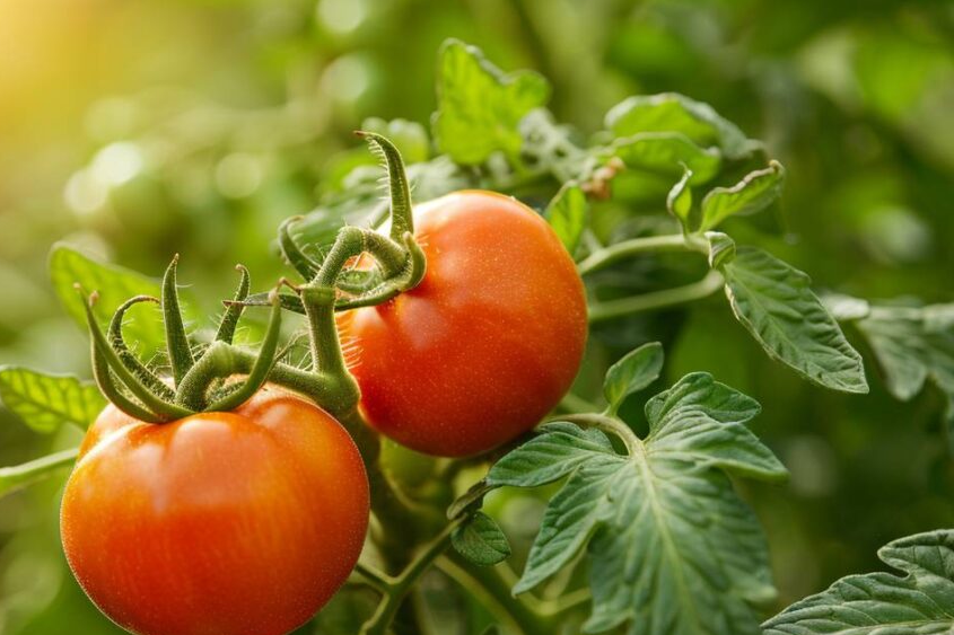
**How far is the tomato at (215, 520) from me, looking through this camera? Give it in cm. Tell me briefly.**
Approximately 41.9 centimeters.

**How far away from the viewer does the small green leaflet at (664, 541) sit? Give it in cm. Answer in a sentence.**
Its depth is about 40.3 centimeters.

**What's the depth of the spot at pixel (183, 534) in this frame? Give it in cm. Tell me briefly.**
41.9 centimeters from the camera.

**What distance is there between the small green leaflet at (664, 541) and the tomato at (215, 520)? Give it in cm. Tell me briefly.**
Roughly 9.7 centimeters.

